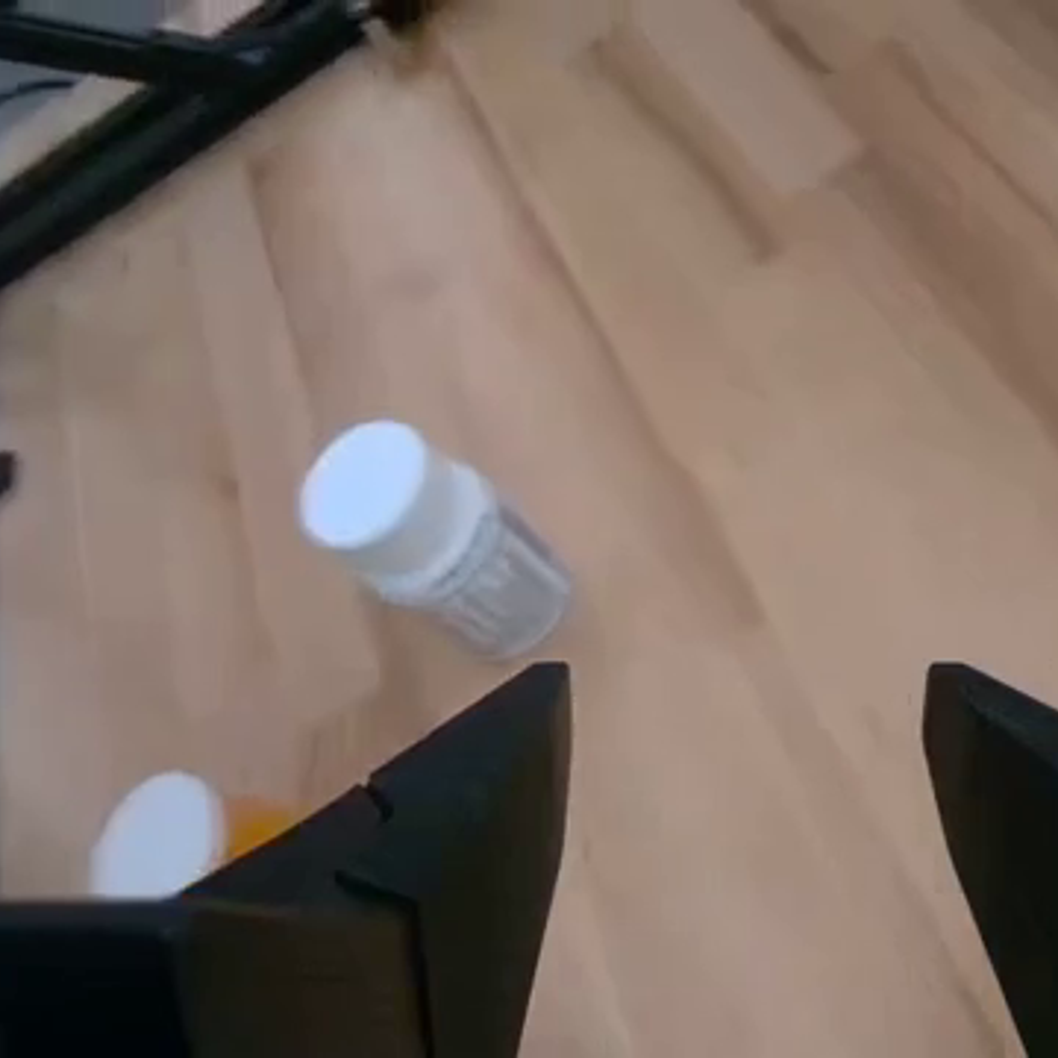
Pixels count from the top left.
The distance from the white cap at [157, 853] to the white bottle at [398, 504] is 130 mm.
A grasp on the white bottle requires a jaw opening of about 48 mm.
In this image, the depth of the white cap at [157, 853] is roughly 287 mm.
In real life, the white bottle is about 99 mm long.
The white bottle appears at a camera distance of 276 mm.
